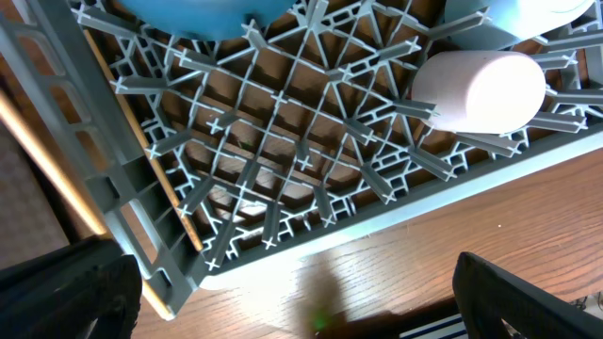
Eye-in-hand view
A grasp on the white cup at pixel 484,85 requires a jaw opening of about 6.1cm.
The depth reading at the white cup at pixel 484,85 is 21.3cm.
